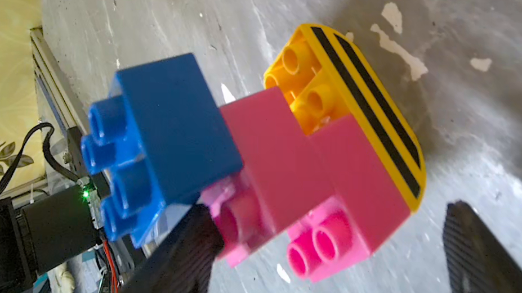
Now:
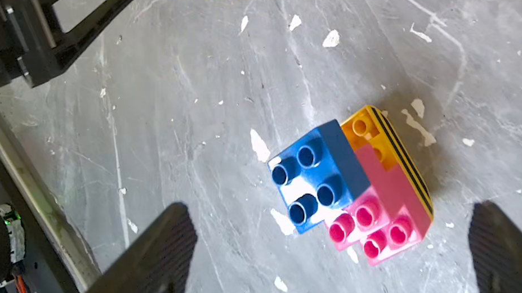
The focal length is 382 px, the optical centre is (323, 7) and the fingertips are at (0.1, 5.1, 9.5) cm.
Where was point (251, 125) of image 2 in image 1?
[220, 78]
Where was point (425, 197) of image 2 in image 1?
[411, 167]
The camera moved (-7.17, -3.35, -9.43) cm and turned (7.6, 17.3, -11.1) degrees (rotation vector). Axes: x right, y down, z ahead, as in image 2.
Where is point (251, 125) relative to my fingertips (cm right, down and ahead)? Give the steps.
In image 1: (220, 78)
Lens distortion: small
Corrected for the turn = (220, 78) rotated by (-7.6, -17.3, 11.1) degrees = (54, 109)
Disparity in x = 54 − 251 = -197 px
Pixels from centre = 54 − 323 = -269 px
Depth = (focal length × move right − pixels from centre × move ahead) ÷ disparity = (382 × (-7.17) − (-269) × (-9.43)) ÷ (-197) = (-2738.94 − 2536.67) ÷ (-197) = -5275.61 ÷ (-197) = 26.8 cm
Right of the camera ≈ -5.1 cm
Down from the camera ≈ 7.7 cm
From the fingertips = (right, down, depth) − fingertips = (-5.1, 7.7, 26.8) − (0.1, 5.1, 9.5) = (-5.2, 2.6, 17.3) cm
Between the fingers? no
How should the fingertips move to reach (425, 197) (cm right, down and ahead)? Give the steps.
In image 1: (411, 167)
Lens distortion: small
Corrected for the turn = (411, 167) rotated by (-7.6, -17.3, 11.1) degrees = (257, 232)
Disparity in x = 257 − 425 = -168 px
Pixels from centre = 257 − 323 = -66 px
Depth = (focal length × move right − pixels from centre × move ahead) ÷ disparity = (382 × (-7.17) − (-66) × (-9.43)) ÷ (-168) = (-2738.94 − 622.38) ÷ (-168) = -3361.32 ÷ (-168) = 20.0 cm
Right of the camera ≈ 5.3 cm
Down from the camera ≈ 9.3 cm
From the fingertips = (right, down, depth) − fingertips = (5.3, 9.3, 20.0) − (0.1, 5.1, 9.5) = (5.2, 4.2, 10.5) cm
Between the fingers? no
